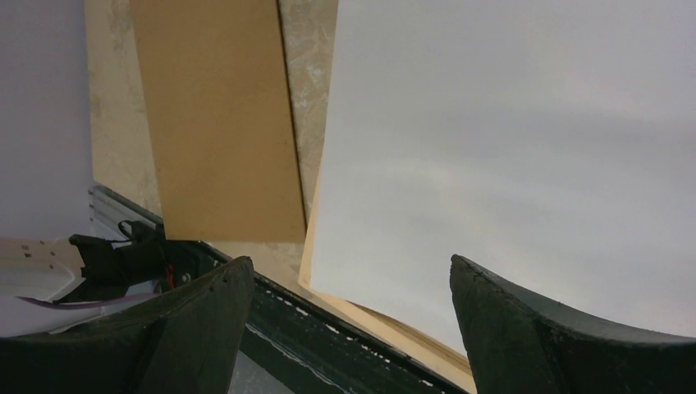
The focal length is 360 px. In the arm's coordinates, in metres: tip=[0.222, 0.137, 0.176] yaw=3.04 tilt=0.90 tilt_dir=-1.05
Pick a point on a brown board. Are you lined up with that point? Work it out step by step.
Brown board: pixel (208, 41)
Going straight down, the gripper lands at: (474, 215)
Offset right in the image ≈ -0.327 m
Offset up in the image ≈ 0.185 m
Image right, in the arm's axes = (cos(yaw), sin(yaw)) = (cos(3.04), sin(3.04)) = (-0.995, 0.101)
Image up, in the arm's axes = (-sin(yaw), cos(yaw)) = (-0.101, -0.995)
Move = offset right × image right + offset up × image up = -0.327 × (-0.995, 0.101) + 0.185 × (-0.101, -0.995) = (0.307, -0.217) m
New position = tip + move = (0.222, 0.137) + (0.307, -0.217) = (0.529, -0.080) m
Distance to move = √(0.307² + (-0.217)²) = 0.376 m
Lined up (within 0.02 m)? 0.376 ≥ 0.02, so no
